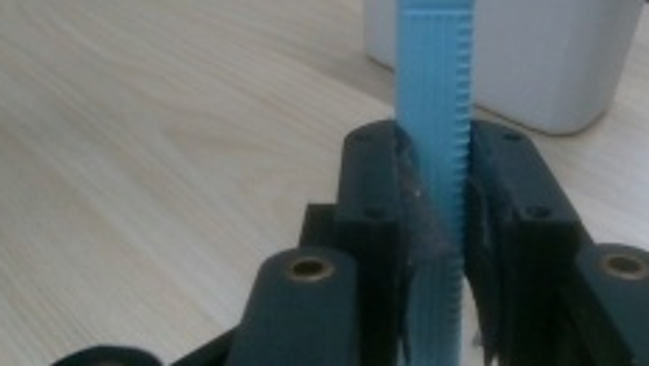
**what is distance of the spot at x=622, y=311 to the camera**
Looking through the camera, the spot at x=622, y=311 is about 6.0 cm away.

**what is distance of the spot at x=281, y=68 to the camera**
Looking through the camera, the spot at x=281, y=68 is about 35.5 cm away.

**what is distance of the spot at x=65, y=93 to the camera**
Looking through the camera, the spot at x=65, y=93 is about 33.4 cm away.

**what is distance of the spot at x=331, y=160 to the camera**
Looking through the camera, the spot at x=331, y=160 is about 28.6 cm away.

